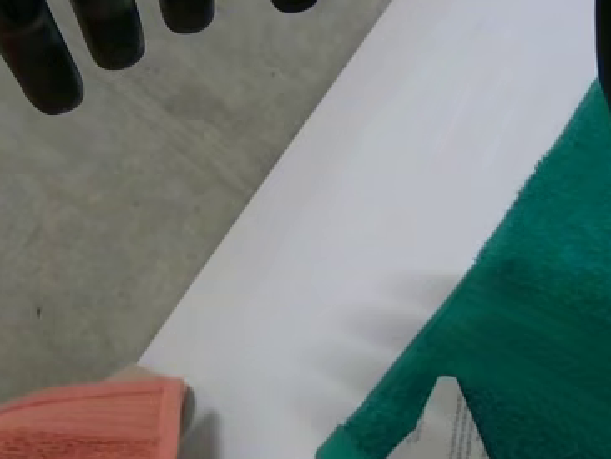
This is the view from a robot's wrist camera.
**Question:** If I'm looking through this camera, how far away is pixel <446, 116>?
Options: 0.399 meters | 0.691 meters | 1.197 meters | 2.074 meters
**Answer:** 0.399 meters

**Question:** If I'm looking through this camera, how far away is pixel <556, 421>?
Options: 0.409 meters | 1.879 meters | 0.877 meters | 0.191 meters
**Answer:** 0.191 meters

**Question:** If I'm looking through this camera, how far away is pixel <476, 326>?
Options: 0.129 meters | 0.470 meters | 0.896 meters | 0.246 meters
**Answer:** 0.246 meters

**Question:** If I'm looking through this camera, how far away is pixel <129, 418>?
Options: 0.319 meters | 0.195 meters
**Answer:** 0.319 meters

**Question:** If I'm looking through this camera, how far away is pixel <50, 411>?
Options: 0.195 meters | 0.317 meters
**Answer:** 0.317 meters

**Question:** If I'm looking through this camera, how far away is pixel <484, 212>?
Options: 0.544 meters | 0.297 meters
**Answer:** 0.297 meters

